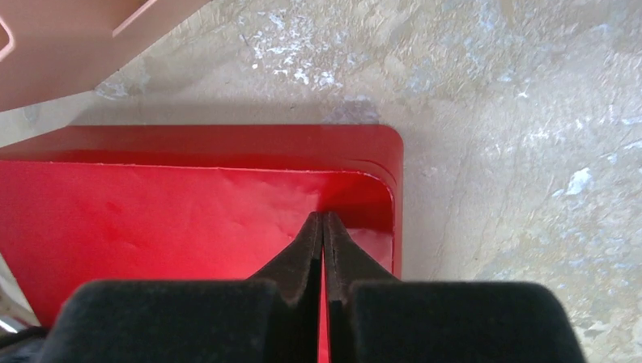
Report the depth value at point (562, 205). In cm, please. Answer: I'd estimate 18.9 cm.
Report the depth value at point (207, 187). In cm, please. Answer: I'd estimate 15.9 cm.
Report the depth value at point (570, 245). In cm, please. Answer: I'd estimate 19.8 cm.
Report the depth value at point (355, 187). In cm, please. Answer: I'd estimate 14.0 cm.
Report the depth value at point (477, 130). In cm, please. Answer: I'd estimate 18.4 cm.
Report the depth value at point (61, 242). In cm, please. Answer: I'd estimate 20.2 cm.
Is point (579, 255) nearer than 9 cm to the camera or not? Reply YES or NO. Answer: NO
